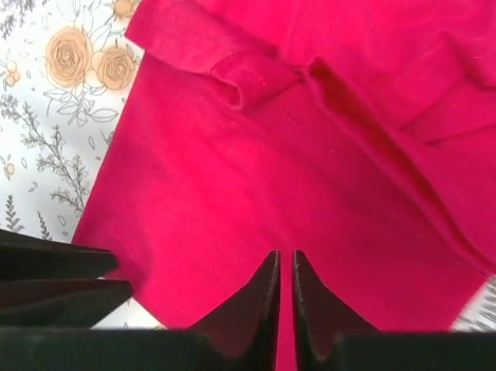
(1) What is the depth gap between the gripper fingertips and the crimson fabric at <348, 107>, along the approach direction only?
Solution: 7.8 centimetres
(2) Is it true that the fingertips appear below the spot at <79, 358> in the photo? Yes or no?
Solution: No
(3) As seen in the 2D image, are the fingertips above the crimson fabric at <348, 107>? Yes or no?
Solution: No
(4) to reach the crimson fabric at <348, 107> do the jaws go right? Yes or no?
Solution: Yes
